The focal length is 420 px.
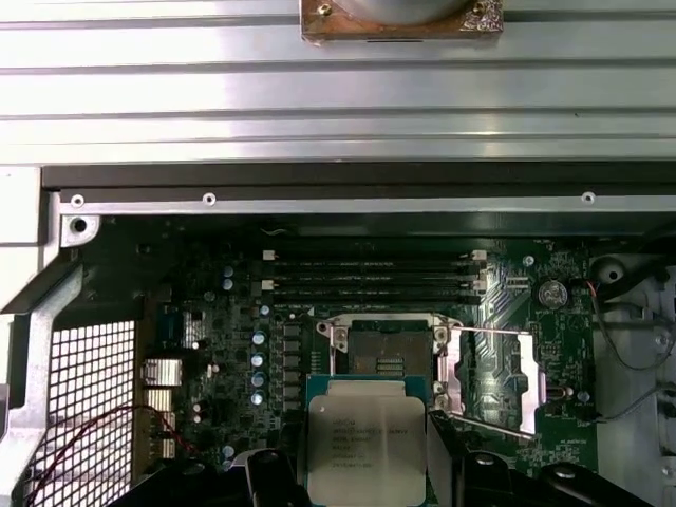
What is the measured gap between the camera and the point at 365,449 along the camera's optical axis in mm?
149

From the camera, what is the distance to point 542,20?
0.32 meters

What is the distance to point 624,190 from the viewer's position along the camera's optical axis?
14.9cm

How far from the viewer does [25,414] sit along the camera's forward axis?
164mm

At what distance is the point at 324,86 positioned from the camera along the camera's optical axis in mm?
328

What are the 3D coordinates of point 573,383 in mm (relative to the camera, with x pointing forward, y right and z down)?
(290, 165, 87)

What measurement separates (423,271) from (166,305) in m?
0.18

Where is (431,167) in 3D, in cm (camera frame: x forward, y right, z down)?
(15.1, 3.4, -3.3)

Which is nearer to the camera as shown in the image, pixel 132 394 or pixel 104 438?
pixel 104 438

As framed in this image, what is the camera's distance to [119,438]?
24.4cm

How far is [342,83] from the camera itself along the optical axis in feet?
1.07

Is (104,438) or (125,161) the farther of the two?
(125,161)

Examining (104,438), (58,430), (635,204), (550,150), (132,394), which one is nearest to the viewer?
(635,204)

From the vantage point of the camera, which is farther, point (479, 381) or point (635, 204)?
point (479, 381)

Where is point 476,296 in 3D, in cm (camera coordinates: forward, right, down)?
(29.3, 9.8, 2.6)

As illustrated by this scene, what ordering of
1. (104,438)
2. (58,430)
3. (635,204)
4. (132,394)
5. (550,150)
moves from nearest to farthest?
1. (635,204)
2. (58,430)
3. (104,438)
4. (132,394)
5. (550,150)

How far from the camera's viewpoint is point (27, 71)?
34.0 cm

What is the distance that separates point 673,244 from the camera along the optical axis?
0.993 feet

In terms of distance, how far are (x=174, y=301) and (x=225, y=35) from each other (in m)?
0.21

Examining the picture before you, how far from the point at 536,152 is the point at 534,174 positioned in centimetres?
19.4

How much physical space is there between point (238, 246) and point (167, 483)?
216 mm

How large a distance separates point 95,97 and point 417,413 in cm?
34.6

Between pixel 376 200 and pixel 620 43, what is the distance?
0.30m
